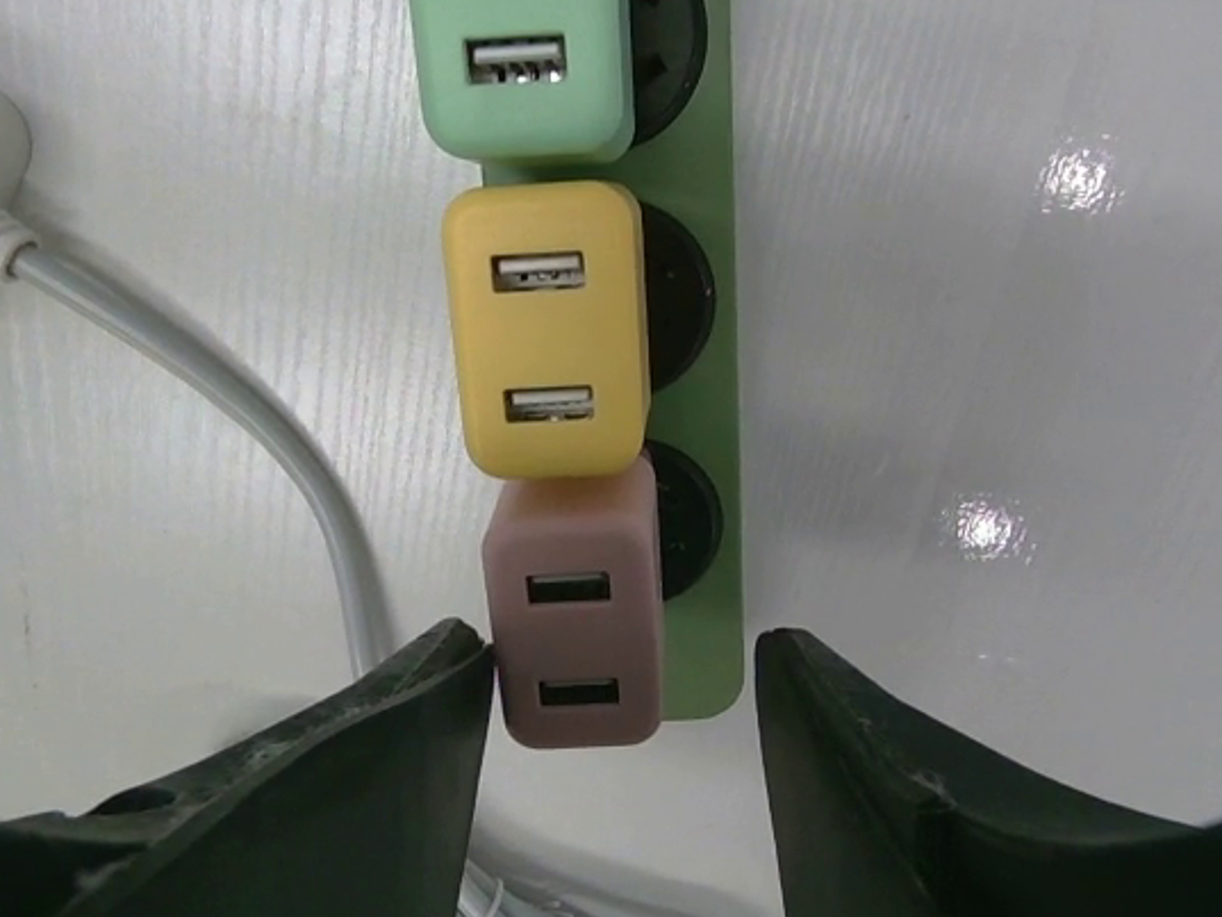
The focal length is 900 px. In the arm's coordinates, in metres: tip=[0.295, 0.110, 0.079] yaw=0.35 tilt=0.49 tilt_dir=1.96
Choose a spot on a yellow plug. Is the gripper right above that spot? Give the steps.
Yellow plug: pixel (542, 258)
Going straight down, the gripper lands at: (620, 634)
Offset right in the image ≈ -0.010 m
Offset up in the image ≈ 0.061 m
Image right, in the arm's axes = (cos(yaw), sin(yaw)) = (cos(0.35), sin(0.35)) = (0.939, 0.343)
Image up, in the arm's axes = (-sin(yaw), cos(yaw)) = (-0.343, 0.939)
Move = offset right · image right + offset up · image up = -0.010 · (0.939, 0.343) + 0.061 · (-0.343, 0.939) = (-0.030, 0.054) m
Target = tip + move = (0.295, 0.110) + (-0.030, 0.054) = (0.265, 0.164) m
Length of the move = √((-0.030)² + 0.054²) = 0.062 m
Lined up (within 0.02 m)? 0.062 ≥ 0.02, so no
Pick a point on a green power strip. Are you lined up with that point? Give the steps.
Green power strip: pixel (679, 171)
Going straight down, the gripper lands at: (620, 634)
Offset right in the image ≈ 0.009 m
Offset up in the image ≈ 0.072 m
Image right, in the arm's axes = (cos(yaw), sin(yaw)) = (cos(0.35), sin(0.35)) = (0.939, 0.343)
Image up, in the arm's axes = (-sin(yaw), cos(yaw)) = (-0.343, 0.939)
Move = offset right · image right + offset up · image up = 0.009 · (0.939, 0.343) + 0.072 · (-0.343, 0.939) = (-0.016, 0.071) m
Target = tip + move = (0.295, 0.110) + (-0.016, 0.071) = (0.279, 0.181) m
Length of the move = √((-0.016)² + 0.071²) = 0.073 m
Lined up (within 0.02 m)? 0.073 ≥ 0.02, so no
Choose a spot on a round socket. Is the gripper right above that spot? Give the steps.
Round socket: pixel (679, 274)
Going straight down, the gripper lands at: (620, 634)
Offset right in the image ≈ 0.009 m
Offset up in the image ≈ 0.054 m
Image right, in the arm's axes = (cos(yaw), sin(yaw)) = (cos(0.35), sin(0.35)) = (0.939, 0.343)
Image up, in the arm's axes = (-sin(yaw), cos(yaw)) = (-0.343, 0.939)
Move = offset right · image right + offset up · image up = 0.009 · (0.939, 0.343) + 0.054 · (-0.343, 0.939) = (-0.010, 0.054) m
Target = tip + move = (0.295, 0.110) + (-0.010, 0.054) = (0.285, 0.164) m
Length of the move = √((-0.010)² + 0.054²) = 0.055 m
Lined up (within 0.02 m)? 0.055 ≥ 0.02, so no
